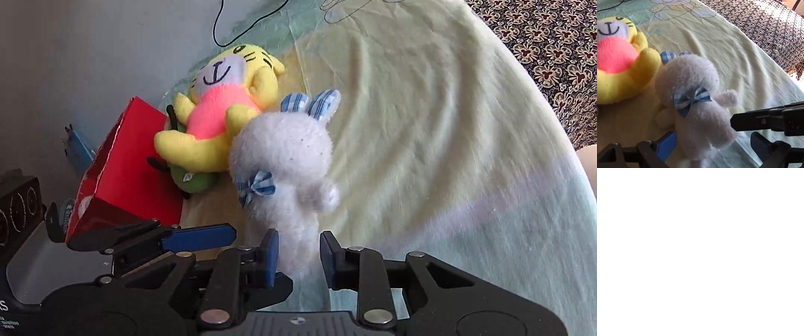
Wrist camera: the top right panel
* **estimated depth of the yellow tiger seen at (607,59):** 0.167 meters
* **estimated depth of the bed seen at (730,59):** 0.276 meters
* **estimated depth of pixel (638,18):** 0.343 meters
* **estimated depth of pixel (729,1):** 0.724 meters
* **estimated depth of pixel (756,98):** 0.229 meters
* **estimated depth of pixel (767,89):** 0.241 meters
